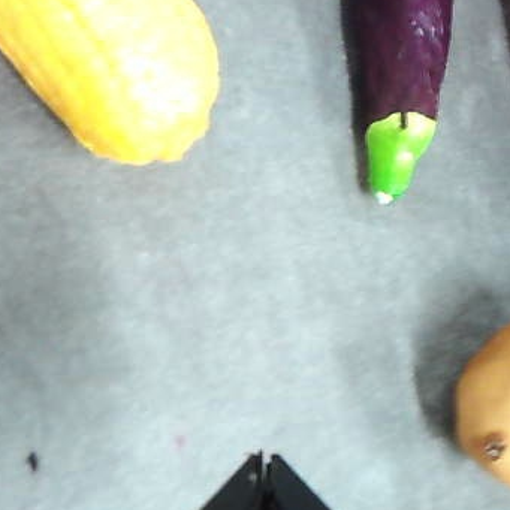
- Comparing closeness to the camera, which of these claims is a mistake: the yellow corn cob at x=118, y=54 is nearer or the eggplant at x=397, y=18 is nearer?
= the eggplant is nearer
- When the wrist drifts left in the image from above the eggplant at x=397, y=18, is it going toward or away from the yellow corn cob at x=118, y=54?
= toward
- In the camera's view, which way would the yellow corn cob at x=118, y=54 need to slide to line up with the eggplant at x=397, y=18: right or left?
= right
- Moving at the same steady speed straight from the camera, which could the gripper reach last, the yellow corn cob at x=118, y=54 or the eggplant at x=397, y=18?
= the eggplant
